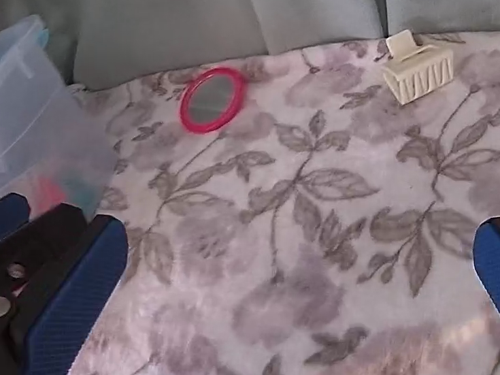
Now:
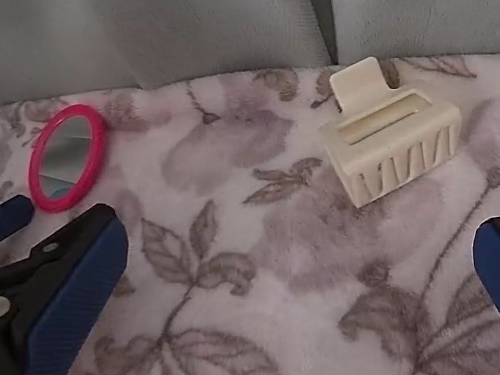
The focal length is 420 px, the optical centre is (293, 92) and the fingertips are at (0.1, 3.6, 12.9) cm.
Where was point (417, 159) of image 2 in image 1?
[432, 77]
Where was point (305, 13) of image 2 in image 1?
[371, 5]
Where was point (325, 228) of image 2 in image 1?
[386, 115]
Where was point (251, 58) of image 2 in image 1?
[339, 34]
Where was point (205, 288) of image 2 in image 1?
[321, 150]
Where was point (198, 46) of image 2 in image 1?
[310, 25]
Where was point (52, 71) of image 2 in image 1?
[196, 47]
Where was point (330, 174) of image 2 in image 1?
[387, 91]
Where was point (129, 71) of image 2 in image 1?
[264, 42]
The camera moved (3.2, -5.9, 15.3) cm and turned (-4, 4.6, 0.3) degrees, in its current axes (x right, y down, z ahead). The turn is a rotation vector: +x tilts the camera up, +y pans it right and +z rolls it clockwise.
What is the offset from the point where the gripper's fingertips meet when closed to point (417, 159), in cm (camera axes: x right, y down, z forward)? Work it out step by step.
In image 1: (432, 77)
Lens distortion: small
Corrected for the turn = (432, 77) rotated by (4, -4.6, -0.3) degrees = (396, 48)
Shift in y = 48 − 159 = -111 px
Pixels from centre = 48 − 92 = -44 px
Depth = (focal length × move down − pixels from centre × move ahead) / shift = (420 × (-5.9) − (-44) × 15.3) / (-111) = (-2478 − (-673.2)) / (-111) = -1804.8 / (-111) = 16.3 cm
Right of the camera ≈ 5.0 cm
Down from the camera ≈ 2.7 cm
Offset = (right, down, depth) − fingertips = (5.0, 2.7, 16.3) − (0.1, 3.6, 12.9) = (4.9, -0.9, 3.4) cm
Between the fingers? no
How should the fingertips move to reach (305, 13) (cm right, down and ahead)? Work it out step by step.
In image 1: (371, 5)
Lens distortion: too large to triangulate
Depth by eye ≈ 17.0 cm
Right of the camera = (x − centre x) × depth / focal length = (305 − 293) × 17.0 / 420 = 0.5 cm
Down from the camera = (y − centre y) × depth / focal length = (13 − 92) × 17.0 / 420 = -3.2 cm
Offset = (right, down, depth) − fingertips = (0.5, -3.2, 17.0) − (0.1, 3.6, 12.9) = (0.4, -6.8, 4.1) cm
Between the fingers? no
